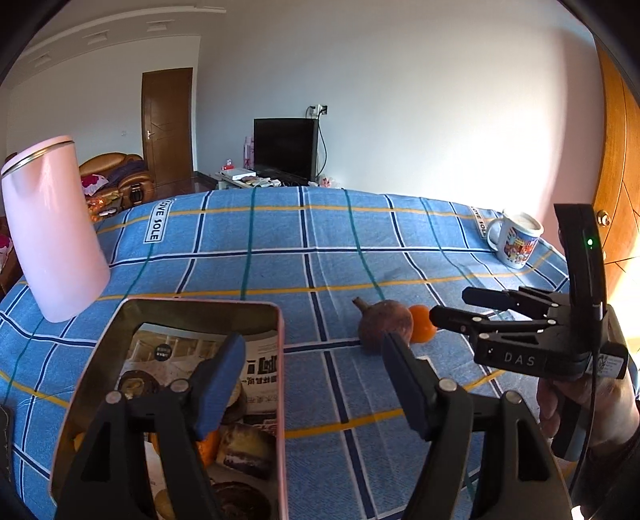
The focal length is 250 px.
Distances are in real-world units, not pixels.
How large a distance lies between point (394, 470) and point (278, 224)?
327 millimetres

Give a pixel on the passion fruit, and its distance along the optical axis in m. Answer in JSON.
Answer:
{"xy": [382, 326], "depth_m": 0.185}

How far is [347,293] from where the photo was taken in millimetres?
274

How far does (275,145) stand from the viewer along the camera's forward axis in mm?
1675

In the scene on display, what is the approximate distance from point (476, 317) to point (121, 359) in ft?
0.954

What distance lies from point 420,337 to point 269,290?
167 millimetres

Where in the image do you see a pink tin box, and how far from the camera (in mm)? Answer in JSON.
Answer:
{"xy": [256, 316], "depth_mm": 194}

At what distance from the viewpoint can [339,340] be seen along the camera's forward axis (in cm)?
21.8

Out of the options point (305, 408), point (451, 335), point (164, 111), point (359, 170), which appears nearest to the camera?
point (305, 408)

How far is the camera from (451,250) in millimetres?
381

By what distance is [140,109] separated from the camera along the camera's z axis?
95.30 inches

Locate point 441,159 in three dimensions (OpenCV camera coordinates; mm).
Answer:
(651, -578, 1019)

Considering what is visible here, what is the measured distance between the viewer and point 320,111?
1.420 metres

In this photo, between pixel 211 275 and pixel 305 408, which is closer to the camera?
pixel 305 408

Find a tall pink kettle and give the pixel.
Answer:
(52, 236)

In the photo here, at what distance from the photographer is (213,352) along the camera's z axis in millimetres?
192

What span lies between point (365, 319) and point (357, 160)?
1.447 metres

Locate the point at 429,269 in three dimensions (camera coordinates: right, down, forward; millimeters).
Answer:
(168, -6, 326)

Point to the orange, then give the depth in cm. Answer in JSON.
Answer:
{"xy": [422, 324], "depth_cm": 20.7}

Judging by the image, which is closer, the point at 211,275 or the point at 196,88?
the point at 211,275

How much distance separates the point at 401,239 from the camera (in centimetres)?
37.4
